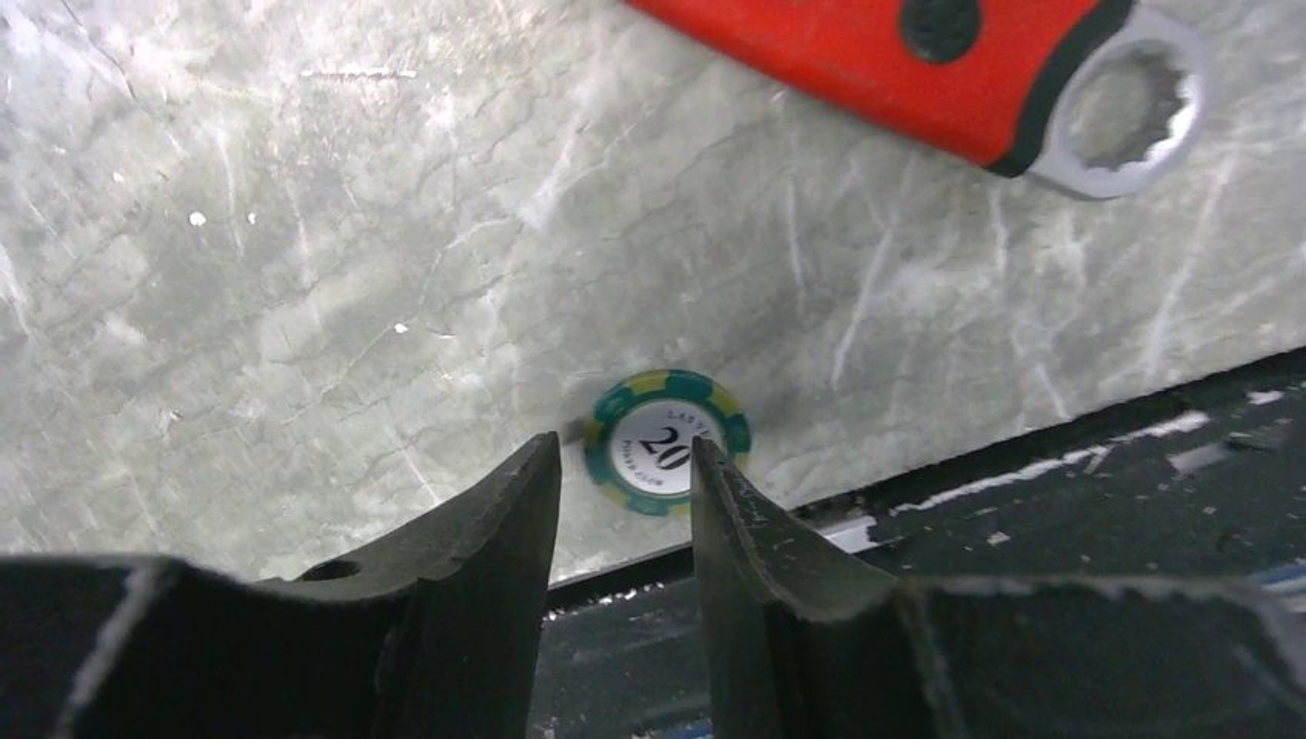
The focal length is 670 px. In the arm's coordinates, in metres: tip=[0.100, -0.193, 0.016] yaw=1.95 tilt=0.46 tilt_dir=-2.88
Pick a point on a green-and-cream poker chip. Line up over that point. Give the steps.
Green-and-cream poker chip: at (669, 407)
Spot straight below the gripper: (623, 431)
Offset right in the image ≈ 0.010 m
Offset up in the image ≈ 0.007 m
Image right, in the arm's axes = (cos(yaw), sin(yaw)) = (cos(1.95), sin(1.95)) = (-0.370, 0.929)
Image up, in the arm's axes = (-sin(yaw), cos(yaw)) = (-0.929, -0.370)
Move = offset right × image right + offset up × image up = 0.010 × (-0.370, 0.929) + 0.007 × (-0.929, -0.370) = (-0.010, 0.007) m
Goal = tip + move = (0.100, -0.193) + (-0.010, 0.007) = (0.090, -0.186) m
Length of the move = √((-0.010)² + 0.007²) = 0.012 m
Already lined up (within 0.02 m)? 0.012 < 0.02, so yes
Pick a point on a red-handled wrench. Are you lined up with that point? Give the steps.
Red-handled wrench: at (963, 73)
Spot straight below the gripper: (623, 431)
Offset right in the image ≈ 0.056 m
Offset up in the image ≈ 0.079 m
Image right, in the arm's axes = (cos(yaw), sin(yaw)) = (cos(1.95), sin(1.95)) = (-0.370, 0.929)
Image up, in the arm's axes = (-sin(yaw), cos(yaw)) = (-0.929, -0.370)
Move = offset right × image right + offset up × image up = 0.056 × (-0.370, 0.929) + 0.079 × (-0.929, -0.370) = (-0.094, 0.023) m
Goal = tip + move = (0.100, -0.193) + (-0.094, 0.023) = (0.006, -0.170) m
Length of the move = √((-0.094)² + 0.023²) = 0.097 m
Lined up (within 0.02 m)? 0.097 ≥ 0.02, so no
